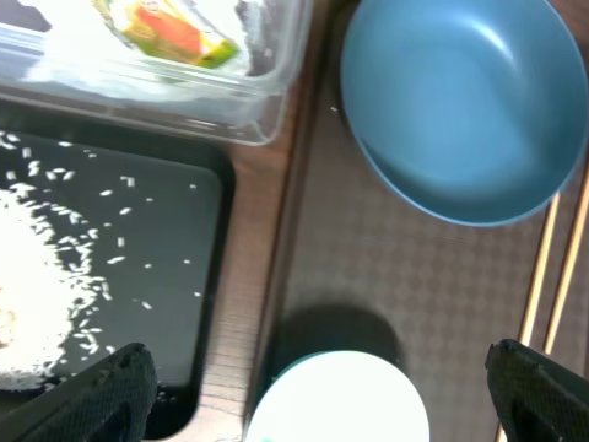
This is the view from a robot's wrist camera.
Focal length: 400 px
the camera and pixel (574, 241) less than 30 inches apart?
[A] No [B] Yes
[B] Yes
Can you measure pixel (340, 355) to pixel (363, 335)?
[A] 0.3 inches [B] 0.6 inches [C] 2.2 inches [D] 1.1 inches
[C] 2.2 inches
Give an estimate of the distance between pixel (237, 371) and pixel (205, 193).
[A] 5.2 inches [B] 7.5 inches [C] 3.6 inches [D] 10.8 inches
[A] 5.2 inches
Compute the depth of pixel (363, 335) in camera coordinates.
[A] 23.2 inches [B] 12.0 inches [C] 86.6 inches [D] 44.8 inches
[B] 12.0 inches
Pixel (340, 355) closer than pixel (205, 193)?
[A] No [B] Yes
[B] Yes
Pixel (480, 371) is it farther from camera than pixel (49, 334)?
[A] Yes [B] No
[A] Yes
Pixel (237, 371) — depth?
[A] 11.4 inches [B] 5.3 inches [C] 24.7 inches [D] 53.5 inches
[A] 11.4 inches
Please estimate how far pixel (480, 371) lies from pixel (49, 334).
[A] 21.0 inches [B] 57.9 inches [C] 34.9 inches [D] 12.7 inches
[D] 12.7 inches
